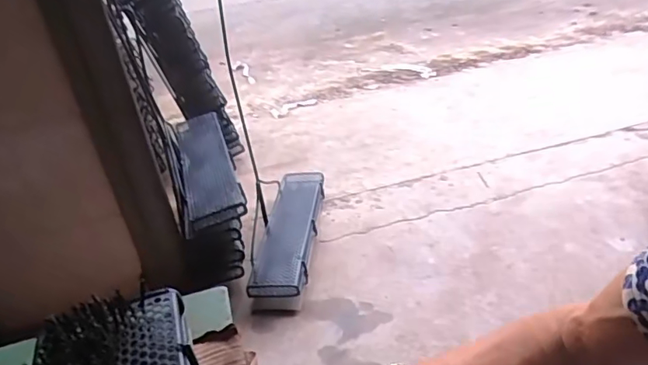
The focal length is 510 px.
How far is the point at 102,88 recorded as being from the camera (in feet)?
3.990

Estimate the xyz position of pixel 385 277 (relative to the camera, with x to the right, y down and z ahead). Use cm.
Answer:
(18.5, 28.5, 152.3)

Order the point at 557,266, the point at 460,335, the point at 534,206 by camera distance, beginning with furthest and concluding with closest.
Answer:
the point at 534,206, the point at 557,266, the point at 460,335

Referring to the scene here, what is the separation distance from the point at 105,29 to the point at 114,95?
0.169 m

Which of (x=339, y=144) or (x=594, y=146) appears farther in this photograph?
(x=339, y=144)

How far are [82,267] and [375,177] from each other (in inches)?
44.98

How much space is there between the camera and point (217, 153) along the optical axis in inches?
65.17

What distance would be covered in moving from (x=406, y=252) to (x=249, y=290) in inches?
20.14

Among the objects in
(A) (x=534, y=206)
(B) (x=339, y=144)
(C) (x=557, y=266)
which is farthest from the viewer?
(B) (x=339, y=144)

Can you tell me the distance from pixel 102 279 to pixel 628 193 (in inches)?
68.14

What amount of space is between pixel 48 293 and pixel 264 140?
1.313m

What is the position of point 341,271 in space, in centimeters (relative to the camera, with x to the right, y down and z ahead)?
(5.3, 27.2, 155.3)

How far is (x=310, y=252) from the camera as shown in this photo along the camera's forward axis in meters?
1.658

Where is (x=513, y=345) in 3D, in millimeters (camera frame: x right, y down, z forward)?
(136, 117, 366)

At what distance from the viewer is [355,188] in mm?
2024

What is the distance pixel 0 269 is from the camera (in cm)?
138.6

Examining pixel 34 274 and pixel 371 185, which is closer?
pixel 34 274

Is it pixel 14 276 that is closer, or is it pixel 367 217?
pixel 14 276

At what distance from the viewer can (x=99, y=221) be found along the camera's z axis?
1462mm

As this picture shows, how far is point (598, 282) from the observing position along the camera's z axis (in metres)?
1.415

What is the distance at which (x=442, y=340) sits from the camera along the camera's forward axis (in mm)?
1314

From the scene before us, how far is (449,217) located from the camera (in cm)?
173.6

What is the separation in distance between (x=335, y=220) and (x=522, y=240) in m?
0.619
